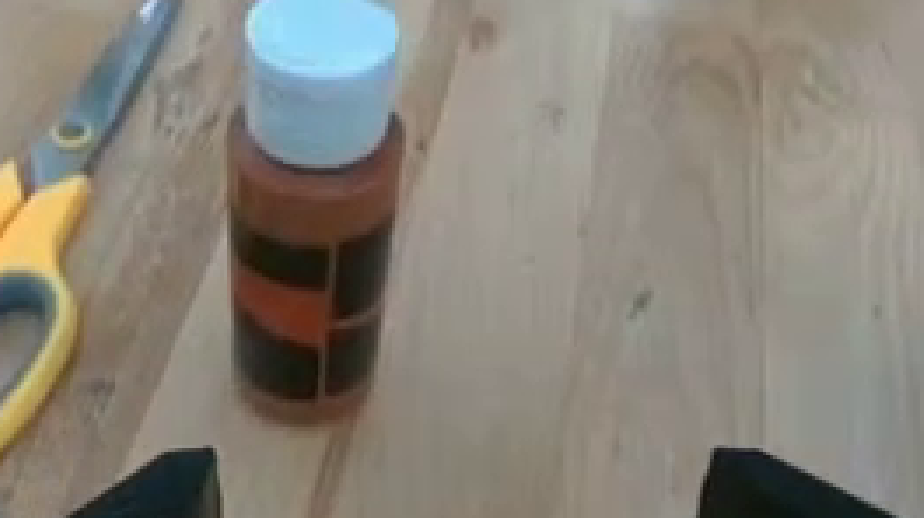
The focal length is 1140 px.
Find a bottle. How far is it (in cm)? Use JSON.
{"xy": [320, 145], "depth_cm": 19.9}
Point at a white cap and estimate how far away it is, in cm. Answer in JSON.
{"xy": [320, 29], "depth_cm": 19.4}
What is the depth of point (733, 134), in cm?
33.4
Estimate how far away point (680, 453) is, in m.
0.261
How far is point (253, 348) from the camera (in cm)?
24.5
